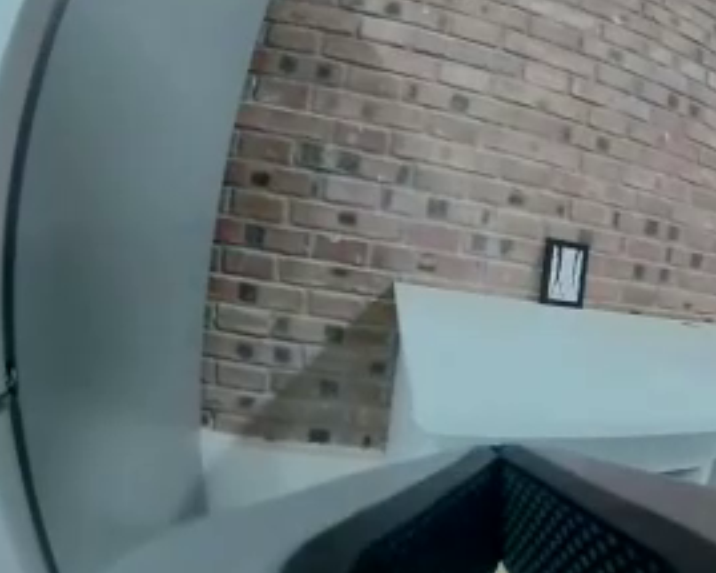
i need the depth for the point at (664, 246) 0.821 metres
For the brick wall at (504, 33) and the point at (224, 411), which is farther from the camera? the point at (224, 411)
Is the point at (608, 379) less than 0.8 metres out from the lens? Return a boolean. true
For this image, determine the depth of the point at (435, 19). 0.763 metres
